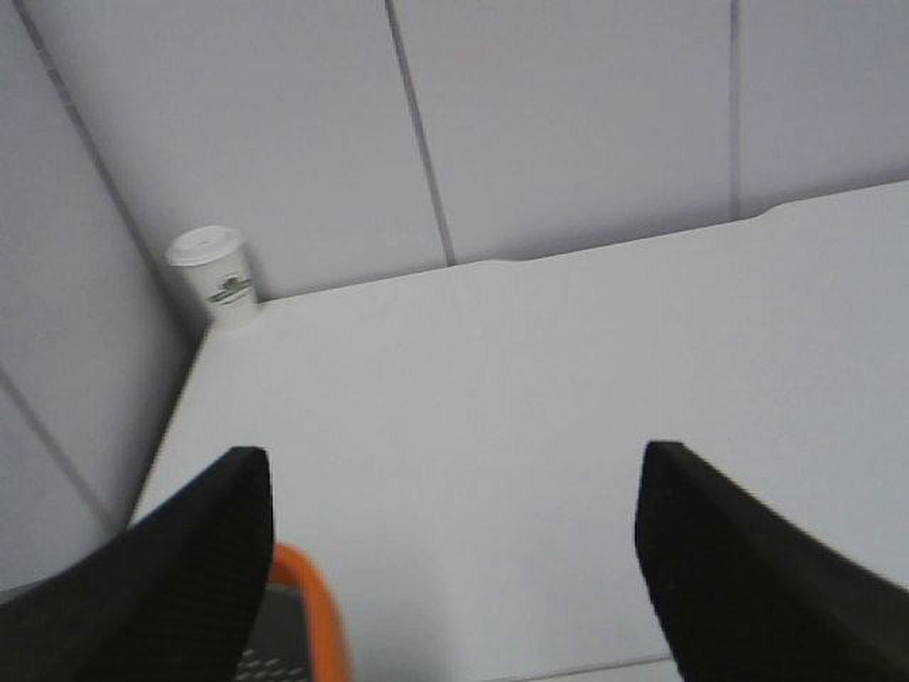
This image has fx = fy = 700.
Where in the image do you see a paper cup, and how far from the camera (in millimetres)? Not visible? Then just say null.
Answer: [218, 277], 912mm
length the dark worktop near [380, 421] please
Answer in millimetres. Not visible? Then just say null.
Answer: null
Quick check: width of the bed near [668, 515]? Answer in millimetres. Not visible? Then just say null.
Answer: null
